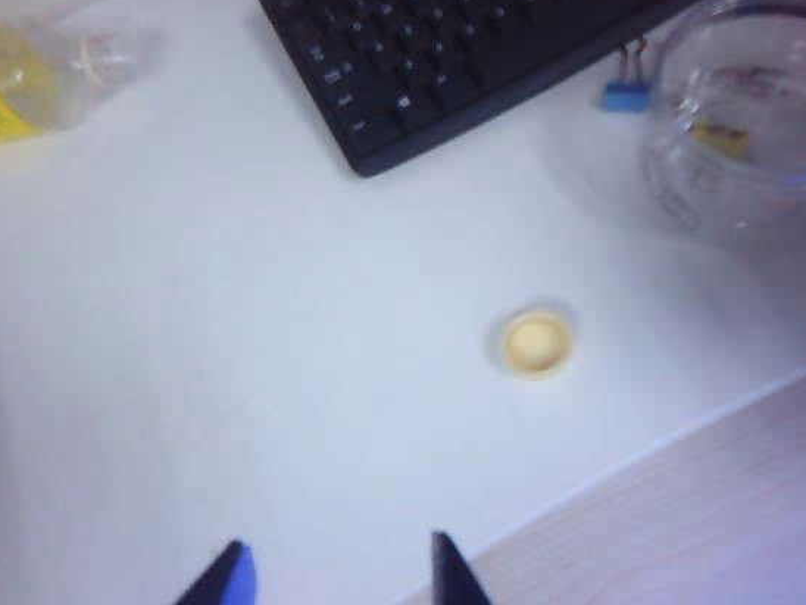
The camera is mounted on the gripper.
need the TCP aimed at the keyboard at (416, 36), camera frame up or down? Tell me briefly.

Up, in its own frame.

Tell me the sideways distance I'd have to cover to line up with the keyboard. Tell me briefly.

My estimate is 0.011 m right.

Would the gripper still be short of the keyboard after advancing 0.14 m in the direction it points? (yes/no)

yes

